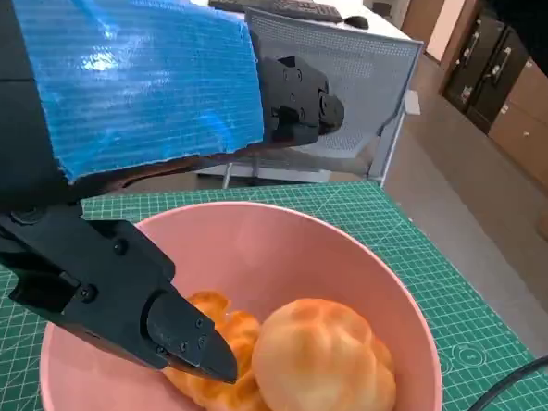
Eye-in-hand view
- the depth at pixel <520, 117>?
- About 227.2 centimetres from the camera.
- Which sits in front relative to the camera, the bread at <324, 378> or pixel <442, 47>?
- It looks like the bread at <324, 378> is nearer.
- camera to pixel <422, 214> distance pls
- The camera is 174.4 centimetres from pixel <422, 214>.
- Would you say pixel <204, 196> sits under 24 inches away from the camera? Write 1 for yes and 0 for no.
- 1
